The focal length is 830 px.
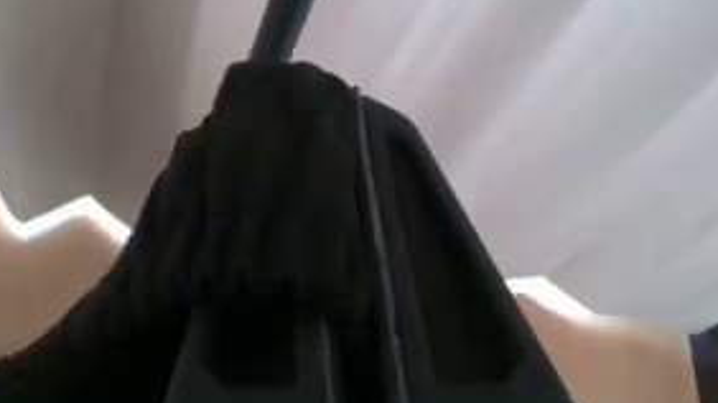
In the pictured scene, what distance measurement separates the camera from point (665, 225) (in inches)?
49.56

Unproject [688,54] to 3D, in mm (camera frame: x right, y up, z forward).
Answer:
(355, 161, 932)

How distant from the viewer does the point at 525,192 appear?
1192 mm

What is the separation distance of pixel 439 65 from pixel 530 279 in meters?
0.578

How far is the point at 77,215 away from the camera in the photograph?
1317 mm

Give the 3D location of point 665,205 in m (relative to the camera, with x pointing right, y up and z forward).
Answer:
(0.424, -0.003, 1.207)

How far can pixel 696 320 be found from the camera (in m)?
1.529

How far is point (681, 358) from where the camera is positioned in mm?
1589

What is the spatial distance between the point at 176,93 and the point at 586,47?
1.575 feet

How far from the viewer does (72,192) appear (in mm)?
1282

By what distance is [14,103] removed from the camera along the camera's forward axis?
1.037m

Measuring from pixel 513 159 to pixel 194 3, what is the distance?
0.477 m

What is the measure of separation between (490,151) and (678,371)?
2.336 ft

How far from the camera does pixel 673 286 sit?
1.426 meters

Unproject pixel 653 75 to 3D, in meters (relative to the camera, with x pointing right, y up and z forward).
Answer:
(0.328, 0.144, 0.964)

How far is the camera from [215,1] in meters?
0.876
